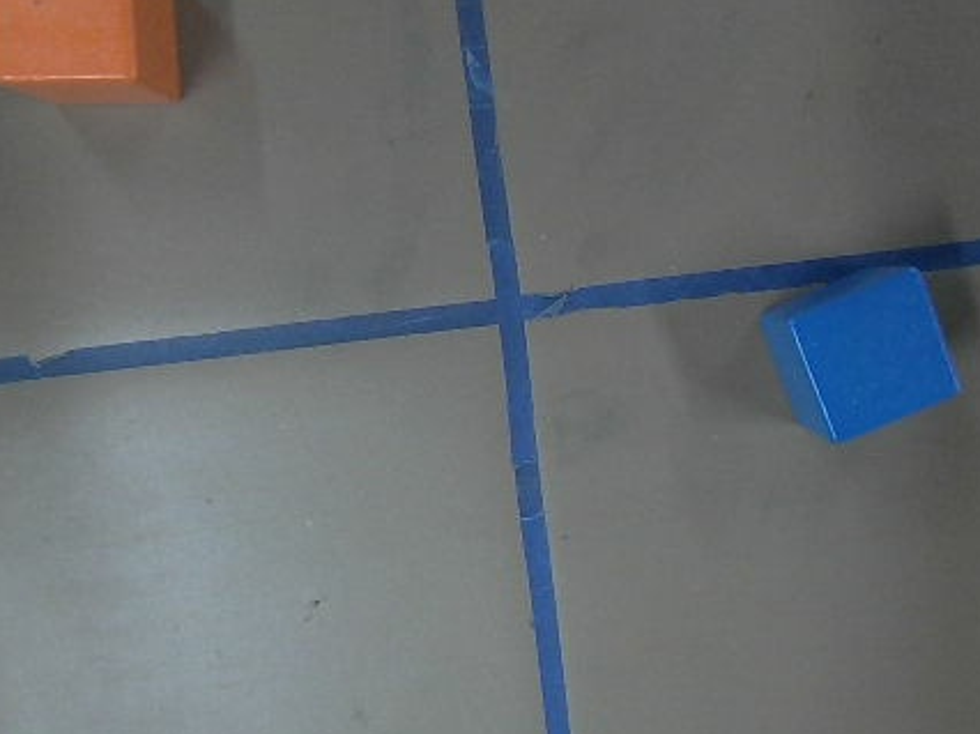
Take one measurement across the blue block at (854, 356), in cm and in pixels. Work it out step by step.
True size ≈ 5.8 cm
Edges: (786, 384), (937, 323)
Apparent size = sqrt((937 - 786)^2 + (384 - 323)^2) = 163 px
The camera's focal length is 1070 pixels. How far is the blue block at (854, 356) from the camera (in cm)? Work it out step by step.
Depth = focal length * true size / apparent size = 1070 * 5.8 / 163 = 38.1 cm
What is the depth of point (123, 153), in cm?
40.7
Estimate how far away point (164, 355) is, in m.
0.423
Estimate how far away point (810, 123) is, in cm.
41.0
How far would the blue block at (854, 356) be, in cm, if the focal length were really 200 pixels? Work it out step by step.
Depth = focal length * true size / apparent size = 200 * 5.8 / 163 = 7.1 cm
